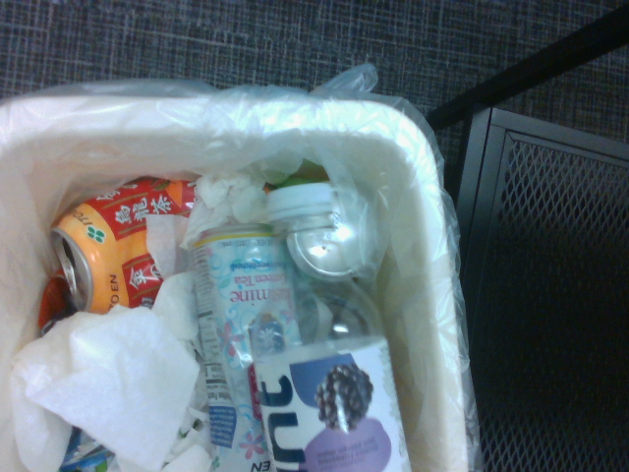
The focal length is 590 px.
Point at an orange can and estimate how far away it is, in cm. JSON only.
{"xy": [99, 247], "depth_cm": 32.2}
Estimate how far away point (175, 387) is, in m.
0.303
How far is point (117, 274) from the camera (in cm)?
32.8
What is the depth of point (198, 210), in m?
0.351
